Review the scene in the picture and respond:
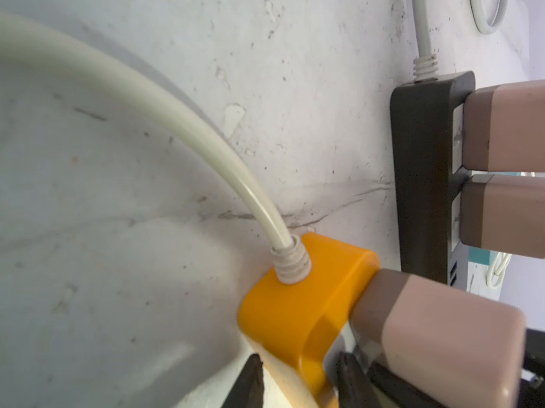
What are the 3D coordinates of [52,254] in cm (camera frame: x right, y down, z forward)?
(-4.8, 1.1, 6.6)

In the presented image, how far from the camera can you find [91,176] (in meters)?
0.069

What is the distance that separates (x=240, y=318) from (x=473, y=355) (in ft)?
0.235

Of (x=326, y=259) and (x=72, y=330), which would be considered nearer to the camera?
(x=72, y=330)

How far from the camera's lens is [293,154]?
0.108 m

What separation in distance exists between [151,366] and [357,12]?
0.498 feet

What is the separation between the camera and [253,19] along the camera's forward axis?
0.091 m

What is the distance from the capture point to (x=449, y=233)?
6.10 inches

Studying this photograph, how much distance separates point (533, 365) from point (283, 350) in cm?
8.2

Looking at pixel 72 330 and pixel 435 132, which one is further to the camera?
pixel 435 132

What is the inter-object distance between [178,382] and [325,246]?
6.5 cm

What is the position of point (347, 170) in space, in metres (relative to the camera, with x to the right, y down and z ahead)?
(0.038, -0.015, 0.132)

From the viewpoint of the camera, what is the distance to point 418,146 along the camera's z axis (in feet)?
0.484

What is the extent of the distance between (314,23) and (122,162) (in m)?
0.085

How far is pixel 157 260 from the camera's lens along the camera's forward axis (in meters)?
0.081

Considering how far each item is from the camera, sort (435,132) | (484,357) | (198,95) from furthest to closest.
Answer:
(435,132)
(198,95)
(484,357)

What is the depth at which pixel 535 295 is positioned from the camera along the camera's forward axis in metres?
0.580

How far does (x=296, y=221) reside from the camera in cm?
11.4

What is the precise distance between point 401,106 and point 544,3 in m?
0.483

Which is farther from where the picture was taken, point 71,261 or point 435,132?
point 435,132

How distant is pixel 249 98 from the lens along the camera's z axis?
3.67 inches

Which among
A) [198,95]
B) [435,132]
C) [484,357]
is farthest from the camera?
[435,132]

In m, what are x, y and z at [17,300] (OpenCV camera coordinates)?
(-0.053, 0.019, 0.064)
